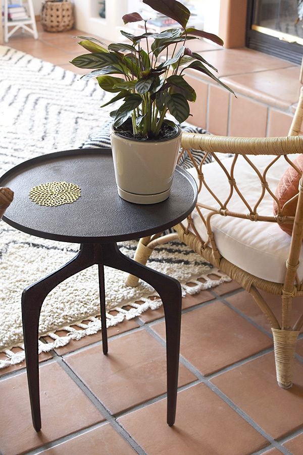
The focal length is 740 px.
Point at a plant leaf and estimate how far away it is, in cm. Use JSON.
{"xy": [95, 60], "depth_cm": 146.7}
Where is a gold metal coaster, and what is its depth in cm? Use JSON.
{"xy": [55, 193], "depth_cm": 160.2}
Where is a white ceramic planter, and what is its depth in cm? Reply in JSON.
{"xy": [144, 167], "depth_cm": 151.0}
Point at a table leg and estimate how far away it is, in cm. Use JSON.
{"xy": [33, 315], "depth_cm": 152.4}
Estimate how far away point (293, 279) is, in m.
1.71
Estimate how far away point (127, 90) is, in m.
1.49
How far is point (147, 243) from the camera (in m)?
2.10
